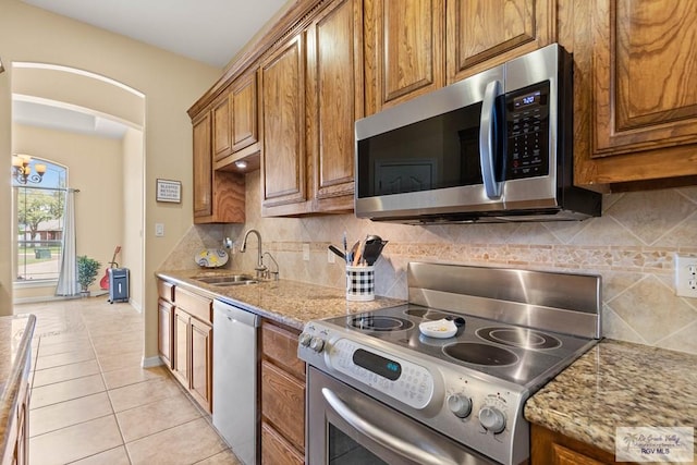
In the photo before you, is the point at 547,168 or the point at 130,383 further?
the point at 130,383

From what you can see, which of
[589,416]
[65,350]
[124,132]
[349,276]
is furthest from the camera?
[124,132]

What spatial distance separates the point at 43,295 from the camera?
6.08 metres

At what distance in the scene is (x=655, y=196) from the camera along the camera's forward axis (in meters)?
1.01

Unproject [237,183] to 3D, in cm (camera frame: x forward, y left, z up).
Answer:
(321, 103, 46)

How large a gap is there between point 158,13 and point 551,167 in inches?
123

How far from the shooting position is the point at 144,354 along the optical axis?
123 inches

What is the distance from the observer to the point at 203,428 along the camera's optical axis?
84.5 inches

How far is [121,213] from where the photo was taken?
6.82 meters

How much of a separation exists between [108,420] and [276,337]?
1610 mm

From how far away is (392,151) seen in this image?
1.33 meters

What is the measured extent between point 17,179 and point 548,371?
8138mm

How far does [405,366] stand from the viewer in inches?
35.9

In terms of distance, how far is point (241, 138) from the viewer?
253 centimetres

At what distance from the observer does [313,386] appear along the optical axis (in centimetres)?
123

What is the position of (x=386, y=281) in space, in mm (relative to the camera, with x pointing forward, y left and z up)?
(1820, -199, -260)

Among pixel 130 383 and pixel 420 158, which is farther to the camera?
pixel 130 383

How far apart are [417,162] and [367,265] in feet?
2.14

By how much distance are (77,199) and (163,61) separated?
4671mm

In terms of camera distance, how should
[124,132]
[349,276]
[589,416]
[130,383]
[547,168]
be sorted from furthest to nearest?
[124,132] > [130,383] > [349,276] > [547,168] > [589,416]

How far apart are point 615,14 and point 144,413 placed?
3059 millimetres

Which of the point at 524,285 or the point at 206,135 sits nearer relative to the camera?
the point at 524,285

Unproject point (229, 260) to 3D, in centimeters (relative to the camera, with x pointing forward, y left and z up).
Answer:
(351, 122, -29)
